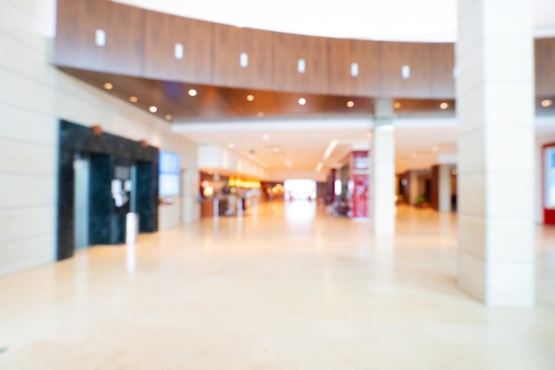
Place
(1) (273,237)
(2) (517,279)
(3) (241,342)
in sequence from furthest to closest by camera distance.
(1) (273,237) > (2) (517,279) > (3) (241,342)

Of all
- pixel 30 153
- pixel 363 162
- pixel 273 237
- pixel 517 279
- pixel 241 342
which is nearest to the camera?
pixel 241 342

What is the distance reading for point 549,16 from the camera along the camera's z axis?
31.3 feet

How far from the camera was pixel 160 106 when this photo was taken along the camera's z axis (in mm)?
9172

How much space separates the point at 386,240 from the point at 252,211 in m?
12.3

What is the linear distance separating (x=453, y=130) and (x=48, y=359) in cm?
1255

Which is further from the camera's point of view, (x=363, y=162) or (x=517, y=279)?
(x=363, y=162)

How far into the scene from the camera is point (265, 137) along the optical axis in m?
12.7

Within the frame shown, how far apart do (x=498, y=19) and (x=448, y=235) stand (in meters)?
7.67

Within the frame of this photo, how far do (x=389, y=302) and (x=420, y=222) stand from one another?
11393mm

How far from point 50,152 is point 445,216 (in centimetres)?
1810

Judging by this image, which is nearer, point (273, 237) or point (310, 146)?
point (273, 237)

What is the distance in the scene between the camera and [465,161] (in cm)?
449

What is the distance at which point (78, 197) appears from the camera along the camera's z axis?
8055mm

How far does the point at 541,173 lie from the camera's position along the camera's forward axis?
13.9 metres

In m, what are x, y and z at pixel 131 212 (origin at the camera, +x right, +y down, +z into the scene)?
(-4.34, 0.82, 9.78)

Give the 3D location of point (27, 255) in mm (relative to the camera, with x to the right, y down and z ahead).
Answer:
(-4303, 1208, 5668)

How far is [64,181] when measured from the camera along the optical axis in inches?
253

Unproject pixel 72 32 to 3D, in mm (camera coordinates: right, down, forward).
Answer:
(-3700, -2749, 5926)

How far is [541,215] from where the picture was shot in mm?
14062

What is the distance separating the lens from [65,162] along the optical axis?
642 centimetres

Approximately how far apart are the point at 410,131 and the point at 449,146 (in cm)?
606

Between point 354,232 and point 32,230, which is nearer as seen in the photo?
point 32,230
